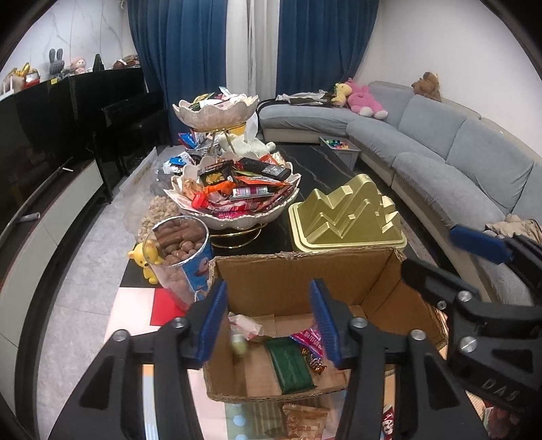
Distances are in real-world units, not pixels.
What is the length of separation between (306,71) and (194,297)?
261.4 cm

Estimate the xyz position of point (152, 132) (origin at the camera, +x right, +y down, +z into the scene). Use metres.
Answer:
(-1.108, -0.936, 1.605)

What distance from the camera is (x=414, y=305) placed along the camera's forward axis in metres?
0.194

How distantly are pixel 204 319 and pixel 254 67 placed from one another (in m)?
2.473

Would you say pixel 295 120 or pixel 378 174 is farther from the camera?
pixel 295 120

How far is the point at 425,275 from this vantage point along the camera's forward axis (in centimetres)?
8.7

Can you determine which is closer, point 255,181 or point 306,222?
point 306,222

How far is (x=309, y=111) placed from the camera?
1.578 meters

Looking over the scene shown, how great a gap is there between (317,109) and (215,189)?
169.9cm

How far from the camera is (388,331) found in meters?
0.243

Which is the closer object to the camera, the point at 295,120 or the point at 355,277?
the point at 355,277

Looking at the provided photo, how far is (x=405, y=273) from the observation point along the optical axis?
0.333 feet

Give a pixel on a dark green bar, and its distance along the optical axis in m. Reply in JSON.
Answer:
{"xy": [287, 367], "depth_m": 0.240}

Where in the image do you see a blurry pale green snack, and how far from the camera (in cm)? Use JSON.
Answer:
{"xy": [237, 345], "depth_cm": 25.0}

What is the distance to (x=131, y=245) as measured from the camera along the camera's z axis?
983 millimetres

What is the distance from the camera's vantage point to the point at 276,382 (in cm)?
23.4

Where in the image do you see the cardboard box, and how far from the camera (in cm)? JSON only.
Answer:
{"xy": [298, 281], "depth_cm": 25.4}

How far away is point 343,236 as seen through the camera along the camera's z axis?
0.973 feet

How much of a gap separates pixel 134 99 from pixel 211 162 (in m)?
1.580

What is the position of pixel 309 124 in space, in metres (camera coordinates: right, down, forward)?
(0.342, -0.892, 1.572)

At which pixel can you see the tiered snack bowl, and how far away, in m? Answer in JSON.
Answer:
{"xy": [236, 199], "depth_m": 0.380}
